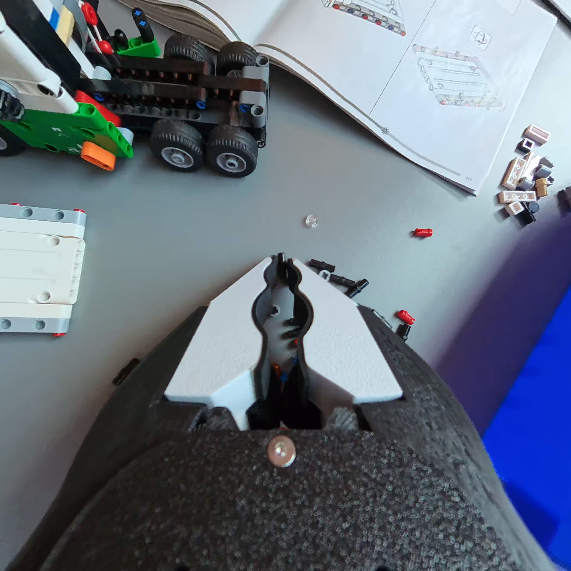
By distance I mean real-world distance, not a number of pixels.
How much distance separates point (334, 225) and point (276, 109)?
93 millimetres

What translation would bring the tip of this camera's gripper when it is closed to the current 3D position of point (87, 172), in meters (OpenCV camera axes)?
(-0.127, -0.058, 0.003)

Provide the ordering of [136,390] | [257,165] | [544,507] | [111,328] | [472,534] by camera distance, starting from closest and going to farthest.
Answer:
[472,534], [136,390], [544,507], [111,328], [257,165]

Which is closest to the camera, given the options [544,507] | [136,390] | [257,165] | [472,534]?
[472,534]

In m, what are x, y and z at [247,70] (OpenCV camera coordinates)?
(-0.021, -0.119, 0.133)

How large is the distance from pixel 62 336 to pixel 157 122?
134 millimetres

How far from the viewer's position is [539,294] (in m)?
0.161

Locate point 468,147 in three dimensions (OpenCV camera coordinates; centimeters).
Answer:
(13.1, -9.9, 17.2)

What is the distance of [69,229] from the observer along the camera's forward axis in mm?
142

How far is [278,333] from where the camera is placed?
14.8 centimetres

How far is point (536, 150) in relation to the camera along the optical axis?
177 mm

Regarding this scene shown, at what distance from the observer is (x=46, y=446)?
0.432 feet

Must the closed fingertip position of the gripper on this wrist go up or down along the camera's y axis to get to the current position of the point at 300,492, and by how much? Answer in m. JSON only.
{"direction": "down", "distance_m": 0.053}

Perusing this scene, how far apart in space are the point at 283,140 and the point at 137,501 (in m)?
0.188

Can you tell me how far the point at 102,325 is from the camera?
14.3 centimetres

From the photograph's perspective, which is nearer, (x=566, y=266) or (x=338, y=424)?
(x=338, y=424)

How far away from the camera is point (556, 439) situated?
0.371 feet

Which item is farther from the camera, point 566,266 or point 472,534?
point 566,266

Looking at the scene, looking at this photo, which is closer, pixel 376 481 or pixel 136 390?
pixel 376 481

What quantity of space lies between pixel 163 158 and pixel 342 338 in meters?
0.147

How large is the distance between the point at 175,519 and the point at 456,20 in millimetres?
312

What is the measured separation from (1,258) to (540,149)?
360mm

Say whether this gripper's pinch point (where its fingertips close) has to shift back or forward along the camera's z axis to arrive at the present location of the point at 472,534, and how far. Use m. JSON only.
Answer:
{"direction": "back", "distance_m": 0.113}

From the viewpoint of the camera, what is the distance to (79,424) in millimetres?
134

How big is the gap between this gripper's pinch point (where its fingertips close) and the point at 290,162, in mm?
71

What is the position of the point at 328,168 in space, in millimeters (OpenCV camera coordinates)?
(30, -81, 166)

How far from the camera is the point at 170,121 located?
0.132 meters
